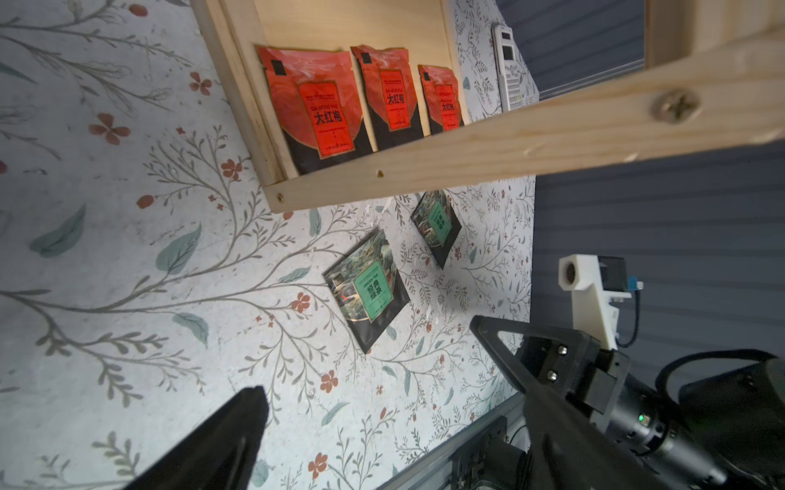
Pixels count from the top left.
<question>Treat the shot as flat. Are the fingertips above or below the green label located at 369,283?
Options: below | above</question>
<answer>below</answer>
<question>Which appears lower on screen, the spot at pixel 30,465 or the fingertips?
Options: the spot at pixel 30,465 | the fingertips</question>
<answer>the spot at pixel 30,465</answer>
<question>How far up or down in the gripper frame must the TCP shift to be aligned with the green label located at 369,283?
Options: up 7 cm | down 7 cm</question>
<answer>down 7 cm</answer>
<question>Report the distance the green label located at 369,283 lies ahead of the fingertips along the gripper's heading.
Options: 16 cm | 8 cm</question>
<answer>16 cm</answer>
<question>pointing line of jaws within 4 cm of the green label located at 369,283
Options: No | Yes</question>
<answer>No</answer>
